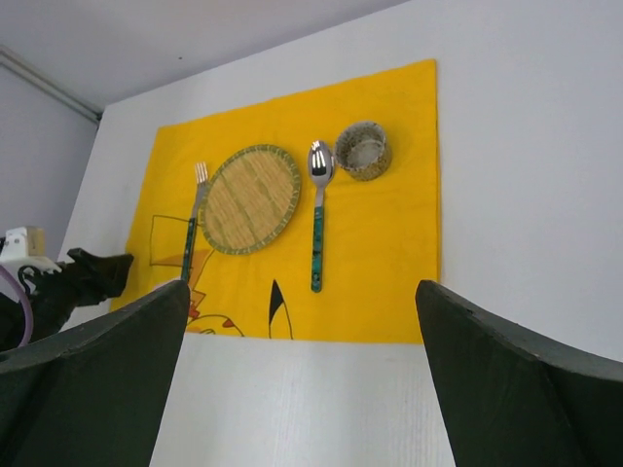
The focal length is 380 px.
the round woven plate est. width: 17.7 cm
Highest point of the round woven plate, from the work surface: 1.7 cm
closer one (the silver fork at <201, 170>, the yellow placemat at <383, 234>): The yellow placemat
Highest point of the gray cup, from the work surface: 3.7 cm
